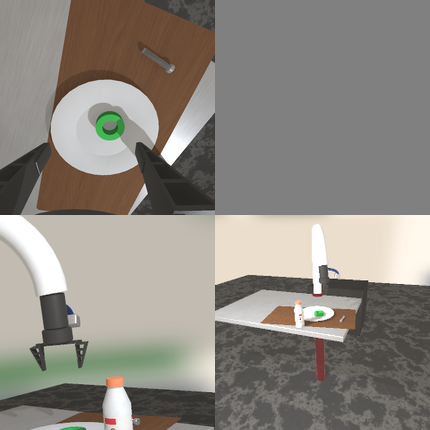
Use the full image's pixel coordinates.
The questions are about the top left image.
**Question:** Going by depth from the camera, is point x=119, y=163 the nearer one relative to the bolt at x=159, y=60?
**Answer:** Nope.

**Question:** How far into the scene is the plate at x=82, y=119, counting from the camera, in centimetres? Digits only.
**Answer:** 23.7

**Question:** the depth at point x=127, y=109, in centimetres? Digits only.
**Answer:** 23.2

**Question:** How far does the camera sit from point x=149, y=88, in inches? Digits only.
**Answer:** 8.9

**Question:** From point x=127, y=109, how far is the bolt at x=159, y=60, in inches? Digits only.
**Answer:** 4.2

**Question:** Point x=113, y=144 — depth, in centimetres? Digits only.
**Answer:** 26.0

